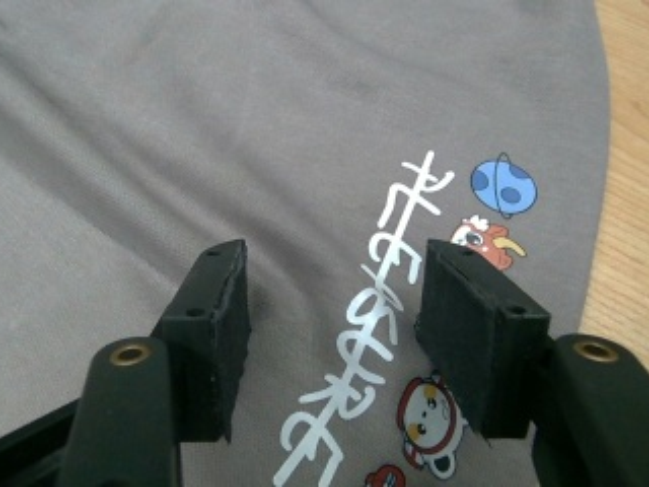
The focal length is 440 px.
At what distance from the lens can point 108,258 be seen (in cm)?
10.5

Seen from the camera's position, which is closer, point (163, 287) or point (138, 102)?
point (163, 287)

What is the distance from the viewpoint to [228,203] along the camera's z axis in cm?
13.2

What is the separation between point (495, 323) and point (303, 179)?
0.079 meters

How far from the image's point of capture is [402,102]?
14.9cm

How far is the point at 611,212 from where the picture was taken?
135mm

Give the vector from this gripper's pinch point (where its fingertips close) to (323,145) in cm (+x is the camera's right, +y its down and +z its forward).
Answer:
(-0.3, -3.8, 2.8)

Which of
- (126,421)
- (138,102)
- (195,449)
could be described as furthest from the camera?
(138,102)

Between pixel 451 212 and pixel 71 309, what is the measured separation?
0.104 metres

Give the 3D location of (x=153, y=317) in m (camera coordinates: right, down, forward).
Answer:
(-0.038, 0.017, 0.096)

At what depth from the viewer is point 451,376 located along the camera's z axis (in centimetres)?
8.5

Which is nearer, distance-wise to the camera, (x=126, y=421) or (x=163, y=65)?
(x=126, y=421)

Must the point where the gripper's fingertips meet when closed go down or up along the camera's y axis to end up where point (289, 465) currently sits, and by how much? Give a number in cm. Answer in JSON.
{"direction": "down", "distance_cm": 3.7}

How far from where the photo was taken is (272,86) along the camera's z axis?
14.9cm

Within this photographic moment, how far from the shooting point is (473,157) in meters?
0.141

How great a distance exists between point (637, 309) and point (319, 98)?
111 millimetres

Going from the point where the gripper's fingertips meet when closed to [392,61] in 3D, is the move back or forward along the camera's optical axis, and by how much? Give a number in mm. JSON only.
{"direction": "forward", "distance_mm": 43}

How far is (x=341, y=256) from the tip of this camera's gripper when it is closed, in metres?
0.014

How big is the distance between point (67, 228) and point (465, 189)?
0.113 m

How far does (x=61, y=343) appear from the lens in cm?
9.3

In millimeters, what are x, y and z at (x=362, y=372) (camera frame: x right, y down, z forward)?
(9, 32, 112)

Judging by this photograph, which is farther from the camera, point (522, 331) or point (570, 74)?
point (570, 74)

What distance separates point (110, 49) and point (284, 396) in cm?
13.6

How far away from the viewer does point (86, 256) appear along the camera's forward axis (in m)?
0.105

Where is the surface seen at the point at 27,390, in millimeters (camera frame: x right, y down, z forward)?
(-62, 31, 88)

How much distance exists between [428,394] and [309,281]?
3.8 centimetres

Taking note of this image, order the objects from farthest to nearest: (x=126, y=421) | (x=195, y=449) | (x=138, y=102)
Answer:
(x=138, y=102) > (x=195, y=449) > (x=126, y=421)
